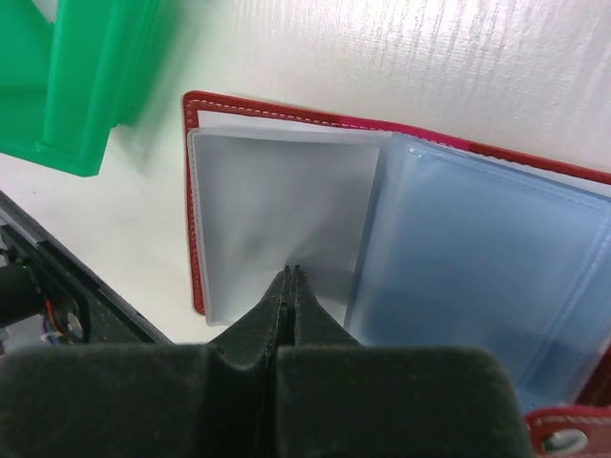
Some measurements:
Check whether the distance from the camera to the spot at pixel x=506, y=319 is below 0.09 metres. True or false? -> False.
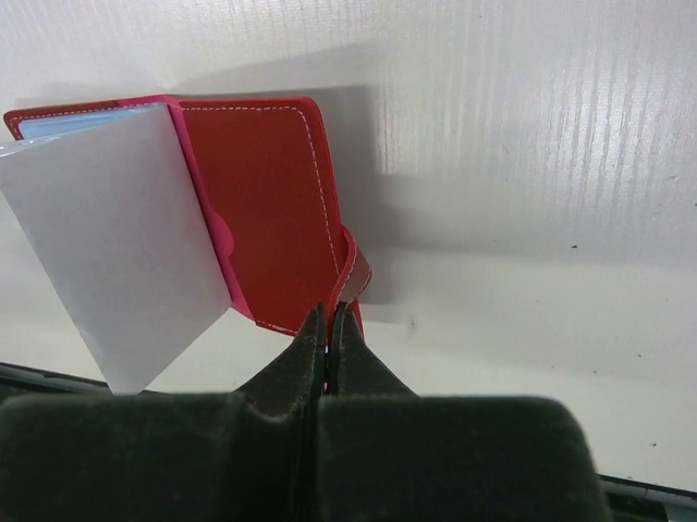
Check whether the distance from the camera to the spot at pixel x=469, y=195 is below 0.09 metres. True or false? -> False.
